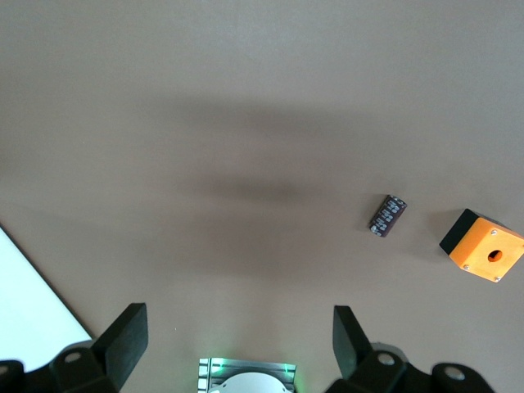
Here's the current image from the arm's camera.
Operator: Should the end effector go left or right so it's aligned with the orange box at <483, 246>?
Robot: Right!
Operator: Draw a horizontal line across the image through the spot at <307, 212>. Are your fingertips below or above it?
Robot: The fingertips appear below the spot at <307, 212> in the image.
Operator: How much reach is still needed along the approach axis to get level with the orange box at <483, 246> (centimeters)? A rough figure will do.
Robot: Close to 28 centimeters.
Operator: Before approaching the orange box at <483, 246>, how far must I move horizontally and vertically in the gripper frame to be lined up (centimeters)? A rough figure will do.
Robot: It's 33 centimeters to the right and 4 centimeters down in the gripper's frame.
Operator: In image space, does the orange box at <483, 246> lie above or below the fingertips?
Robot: The orange box at <483, 246> appears above the fingertips in the frame.
